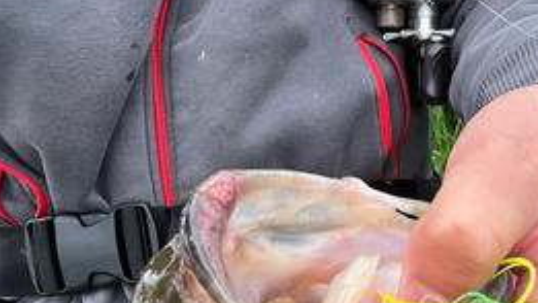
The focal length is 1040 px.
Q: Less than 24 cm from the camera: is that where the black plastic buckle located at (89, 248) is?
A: no
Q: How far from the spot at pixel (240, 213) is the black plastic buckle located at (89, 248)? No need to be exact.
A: about 16 cm
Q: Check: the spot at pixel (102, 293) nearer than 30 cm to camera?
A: no
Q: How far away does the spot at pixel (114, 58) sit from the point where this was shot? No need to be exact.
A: about 50 cm
